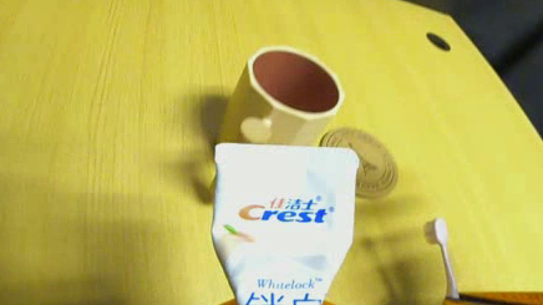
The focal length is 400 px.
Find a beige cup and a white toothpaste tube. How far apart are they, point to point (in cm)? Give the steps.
Beige cup: at (272, 108), depth ≈ 27.0 cm
White toothpaste tube: at (283, 183), depth ≈ 14.1 cm
Difference across the image ≈ 4.0 cm
Depth difference = 27.0 - 14.1 = 12.9 cm
Straight-line distance = √(difference across the image² + depth difference²) = √(4.0² + 12.9²) = 13.5 cm
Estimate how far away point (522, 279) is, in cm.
37.5
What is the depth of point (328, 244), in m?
0.134
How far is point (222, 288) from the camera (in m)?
0.265
